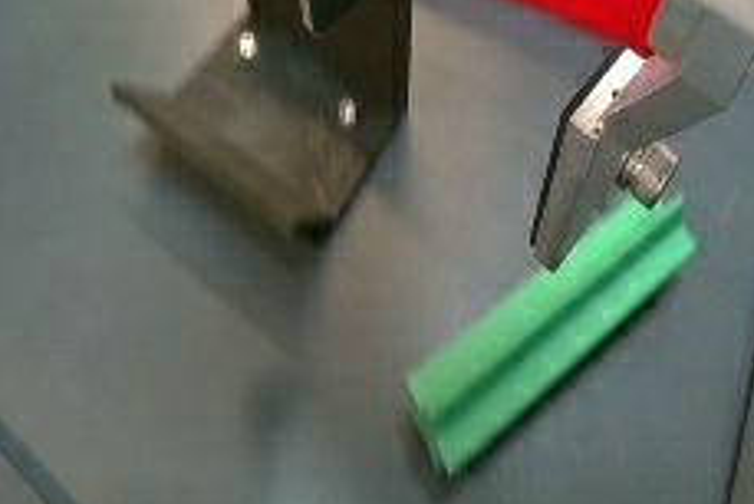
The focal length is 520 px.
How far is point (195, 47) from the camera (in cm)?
32.9
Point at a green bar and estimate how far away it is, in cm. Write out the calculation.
Pixel: (492, 373)
Edge pixels: (423, 433), (679, 206)
Size in pixels = sqrt((679 - 423)^2 + (433 - 206)^2) = 342 px
True size: about 14.9 cm
Distance = focal length * true size / size in pixels = 520 * 14.9 / 342 = 22.7 cm
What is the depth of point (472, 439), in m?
0.209
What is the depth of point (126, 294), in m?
0.255
